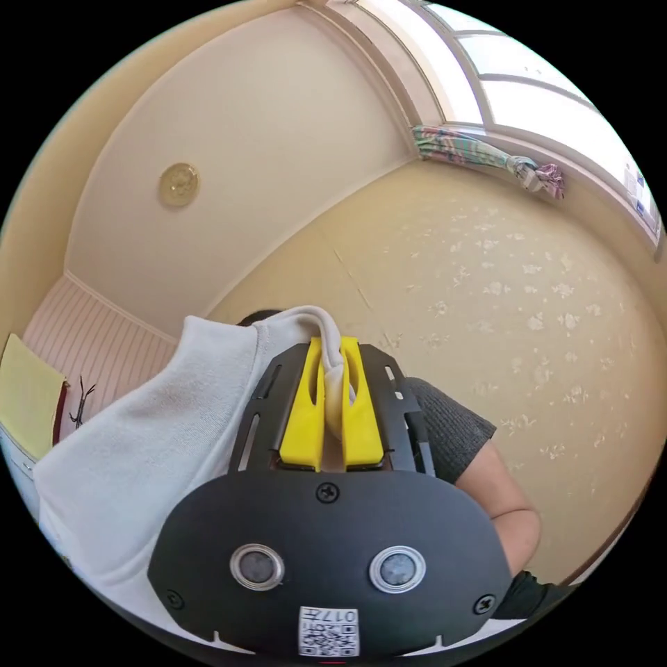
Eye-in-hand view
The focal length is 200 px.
1. depth of the surface at [292, 443]
The picture puts the surface at [292, 443] at a depth of 0.065 m.
2. How far into the scene is the surface at [364, 499], counting from the camera?
The distance from the camera to the surface at [364, 499] is 0.043 m.
3. Find the depth of the surface at [279, 438].
Judging by eye, the surface at [279, 438] is 0.066 m from the camera.
4. What distance separates the surface at [384, 417] from the camera?
The surface at [384, 417] lies at roughly 0.073 m from the camera.
5. Tell me the distance between the surface at [297, 504] and the surface at [424, 489].
distance from the surface at [297, 504] to the surface at [424, 489] is roughly 0.037 m
